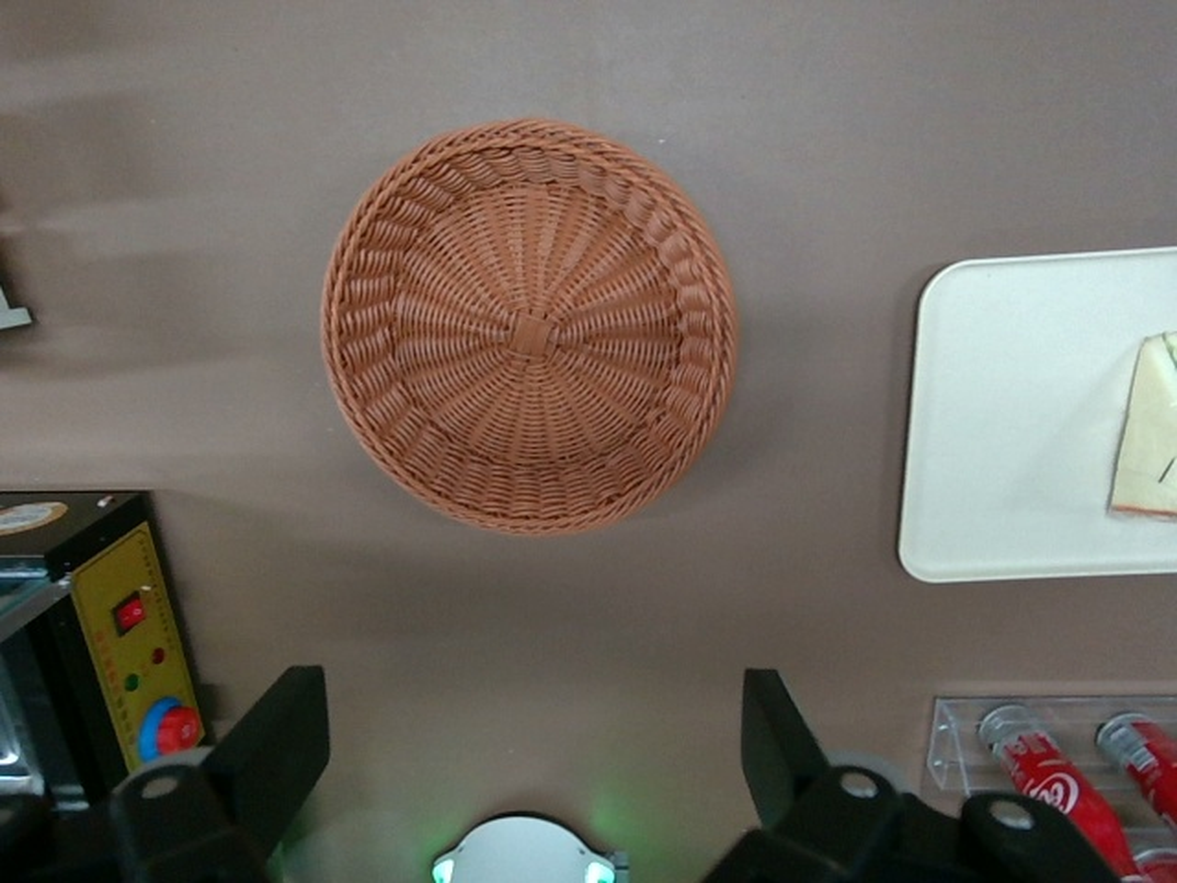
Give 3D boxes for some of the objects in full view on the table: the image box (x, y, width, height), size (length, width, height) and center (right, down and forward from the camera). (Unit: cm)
- round wicker basket: [322, 120, 414, 413], [28.1, 27.9, 6.1], [-4.0, -7.5, 52.4] cm

